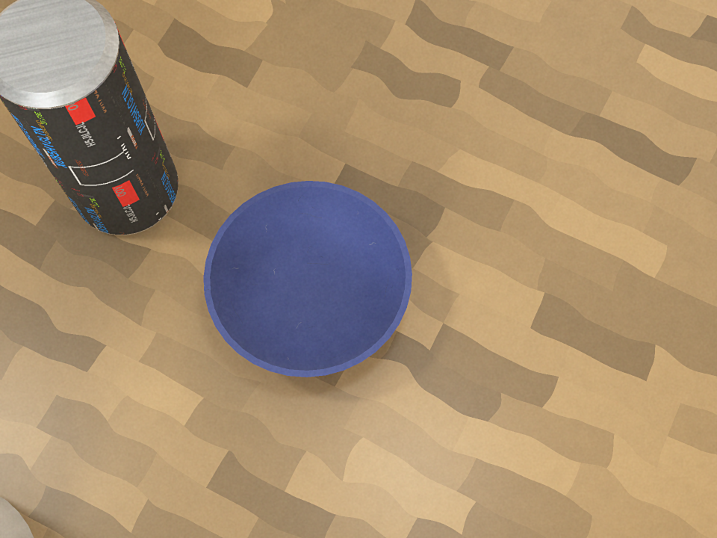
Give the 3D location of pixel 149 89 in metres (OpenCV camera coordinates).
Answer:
(-0.110, -0.095, 0.528)

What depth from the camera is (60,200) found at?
506 millimetres

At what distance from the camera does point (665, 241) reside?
494mm

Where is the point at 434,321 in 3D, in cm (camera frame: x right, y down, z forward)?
(3.6, 2.5, 48.1)

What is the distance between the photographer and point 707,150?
20.11 inches

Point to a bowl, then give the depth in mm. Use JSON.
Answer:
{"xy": [308, 279], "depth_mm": 485}

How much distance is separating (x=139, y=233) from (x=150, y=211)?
0.022 metres

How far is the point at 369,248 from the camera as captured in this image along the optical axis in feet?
1.581

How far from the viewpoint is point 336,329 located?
476 mm

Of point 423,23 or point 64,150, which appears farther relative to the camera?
point 423,23

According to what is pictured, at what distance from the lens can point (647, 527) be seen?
0.446 meters

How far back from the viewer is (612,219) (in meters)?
0.498

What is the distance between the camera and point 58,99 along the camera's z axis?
37.6 cm

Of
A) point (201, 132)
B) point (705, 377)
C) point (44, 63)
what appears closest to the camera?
point (44, 63)

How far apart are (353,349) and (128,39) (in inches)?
8.49

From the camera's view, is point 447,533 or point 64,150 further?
point 447,533

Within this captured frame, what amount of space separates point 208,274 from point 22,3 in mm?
141

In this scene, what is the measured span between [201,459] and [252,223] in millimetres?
113
